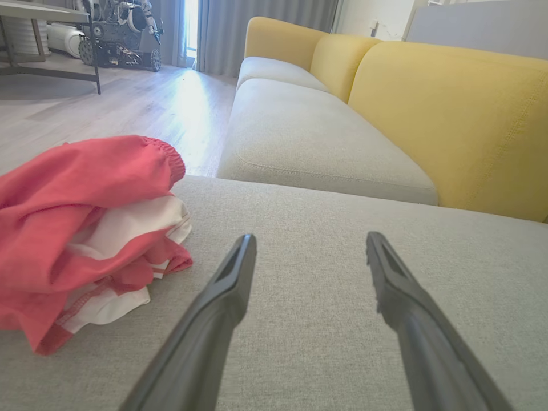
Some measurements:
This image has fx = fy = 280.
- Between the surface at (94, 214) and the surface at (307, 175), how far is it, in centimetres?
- 48.9 cm
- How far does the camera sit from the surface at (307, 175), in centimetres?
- Approximately 63.2 cm.
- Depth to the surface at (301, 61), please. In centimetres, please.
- I'd say 267.3 cm.
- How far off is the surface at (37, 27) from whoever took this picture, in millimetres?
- Its depth is about 2476 mm.
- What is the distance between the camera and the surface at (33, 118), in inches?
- Estimated at 58.9 in.
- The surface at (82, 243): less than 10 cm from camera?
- no
